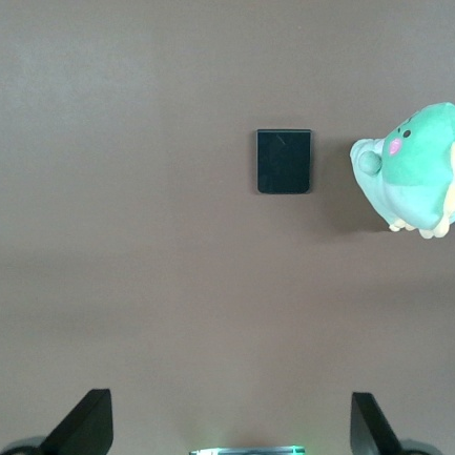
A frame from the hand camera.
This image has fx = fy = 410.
Question: If a finger tracing straight across the picture must touch the black phone near (283, 160) before the green plush dinosaur near (428, 169), does it start from the right or left?
Answer: Left

Question: Would shifting the black phone near (283, 160) to the right, in the camera's view, reduce its clearance from the green plush dinosaur near (428, 169)?
Answer: Yes

